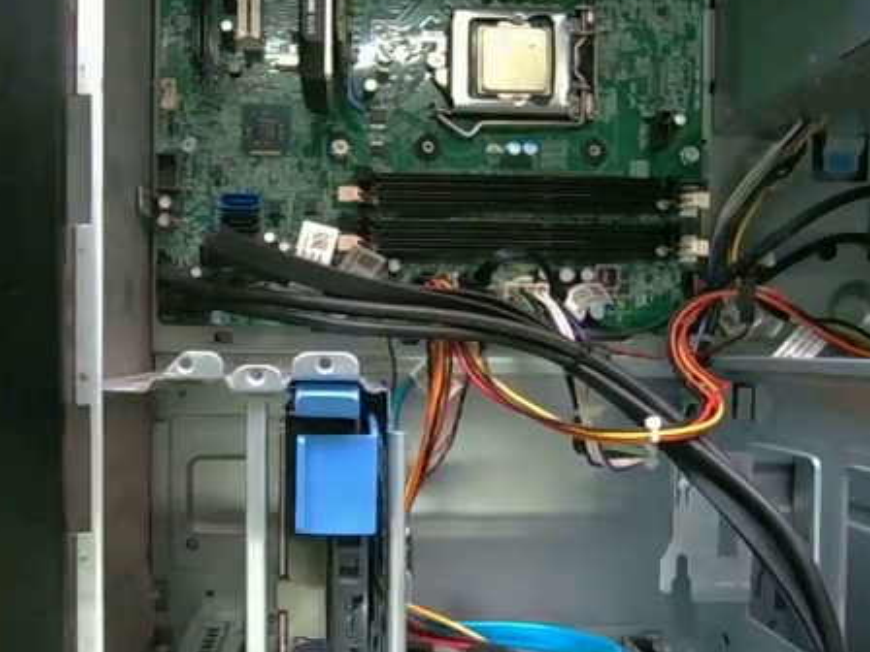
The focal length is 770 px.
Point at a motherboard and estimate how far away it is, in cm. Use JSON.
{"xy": [420, 84], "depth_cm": 34.1}
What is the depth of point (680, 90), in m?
0.34
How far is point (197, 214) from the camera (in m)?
0.34
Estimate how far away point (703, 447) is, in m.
0.26
